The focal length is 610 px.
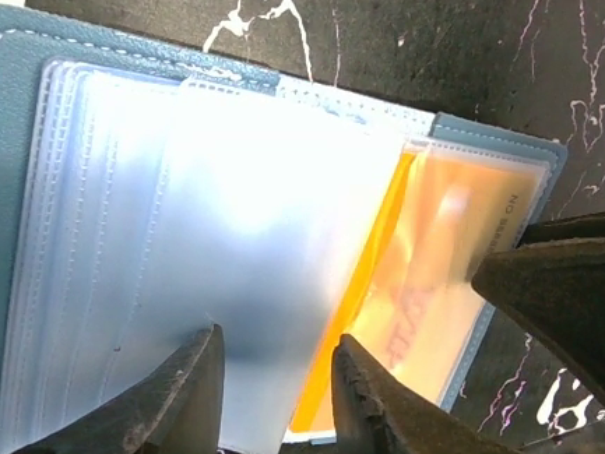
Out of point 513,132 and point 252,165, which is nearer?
point 252,165

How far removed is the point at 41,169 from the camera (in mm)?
115

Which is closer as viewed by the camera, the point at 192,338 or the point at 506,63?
the point at 192,338

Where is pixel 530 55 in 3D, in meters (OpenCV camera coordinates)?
(0.060, -0.045, 0.164)

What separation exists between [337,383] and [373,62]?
0.073 m

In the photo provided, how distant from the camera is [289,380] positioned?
0.165 metres

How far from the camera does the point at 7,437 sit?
5.17 inches

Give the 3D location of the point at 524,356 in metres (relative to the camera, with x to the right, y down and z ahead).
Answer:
(0.084, 0.049, 0.229)

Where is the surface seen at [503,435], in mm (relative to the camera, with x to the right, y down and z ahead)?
(83, 87, 248)

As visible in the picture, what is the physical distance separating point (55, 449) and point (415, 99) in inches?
4.54

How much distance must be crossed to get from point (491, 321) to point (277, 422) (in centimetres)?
8.5

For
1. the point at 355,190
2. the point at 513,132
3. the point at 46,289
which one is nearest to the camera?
the point at 46,289

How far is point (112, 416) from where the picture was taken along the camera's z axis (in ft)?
0.289

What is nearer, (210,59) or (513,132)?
(210,59)

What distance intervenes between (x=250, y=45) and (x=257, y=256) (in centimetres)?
4.7

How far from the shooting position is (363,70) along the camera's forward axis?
0.467 ft

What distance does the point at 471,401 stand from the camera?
226 mm

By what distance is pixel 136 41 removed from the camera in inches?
4.56

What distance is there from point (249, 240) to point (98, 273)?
3.5 centimetres

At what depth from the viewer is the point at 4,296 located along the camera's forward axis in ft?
0.392

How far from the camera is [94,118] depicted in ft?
0.380

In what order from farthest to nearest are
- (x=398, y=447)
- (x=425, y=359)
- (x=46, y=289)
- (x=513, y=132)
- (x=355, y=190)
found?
(x=425, y=359), (x=513, y=132), (x=355, y=190), (x=46, y=289), (x=398, y=447)

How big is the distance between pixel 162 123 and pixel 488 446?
8.5 cm
